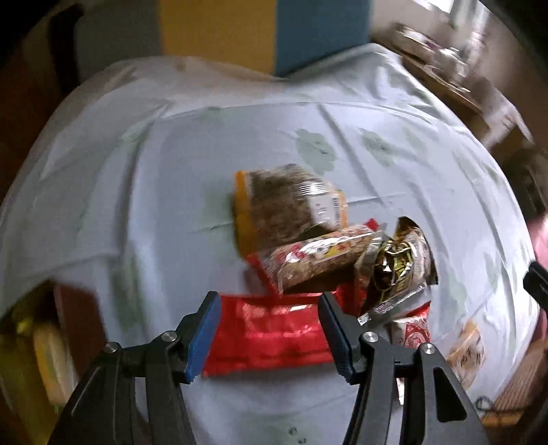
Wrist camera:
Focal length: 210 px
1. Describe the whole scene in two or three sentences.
Several shiny packets, some red and some gold or brown, lie in a loose group on a pale cloth-covered surface. Two dark gripper fingers reach in from the bottom of the view. The background and edges are blurred, with part of a brown box-like object at the lower left.
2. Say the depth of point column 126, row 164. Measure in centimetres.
About 19.0 centimetres.
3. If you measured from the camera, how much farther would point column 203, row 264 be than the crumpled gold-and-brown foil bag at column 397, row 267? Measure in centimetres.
About 2.6 centimetres.
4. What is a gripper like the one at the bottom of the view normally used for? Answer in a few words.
Grasping and holding objects
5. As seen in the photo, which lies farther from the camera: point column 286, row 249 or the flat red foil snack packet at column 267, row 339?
Point column 286, row 249.
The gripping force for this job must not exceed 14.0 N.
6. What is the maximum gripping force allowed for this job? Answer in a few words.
14.0 N
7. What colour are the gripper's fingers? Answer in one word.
Black
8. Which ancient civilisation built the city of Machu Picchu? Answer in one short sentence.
The Inca built Machu Picchu.
